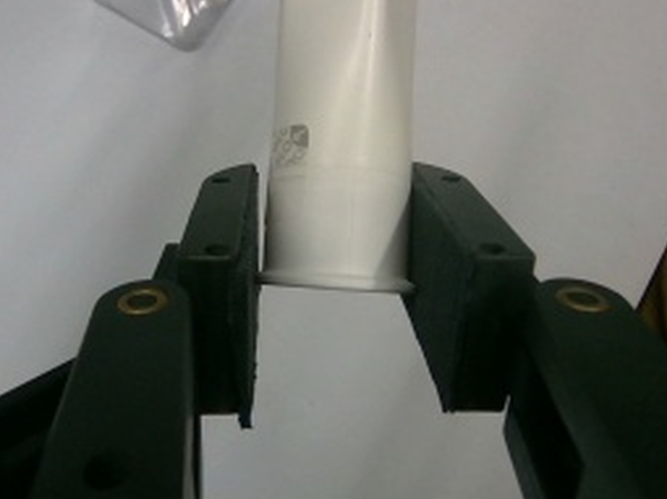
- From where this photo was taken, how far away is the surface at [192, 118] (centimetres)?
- Close to 24.7 centimetres.
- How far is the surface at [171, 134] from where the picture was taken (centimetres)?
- About 24.5 centimetres.
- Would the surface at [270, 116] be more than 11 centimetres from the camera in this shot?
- yes
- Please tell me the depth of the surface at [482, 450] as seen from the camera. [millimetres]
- Roughly 231 millimetres.
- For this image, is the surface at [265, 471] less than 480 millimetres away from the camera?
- yes
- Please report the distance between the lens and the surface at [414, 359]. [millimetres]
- About 236 millimetres from the camera.
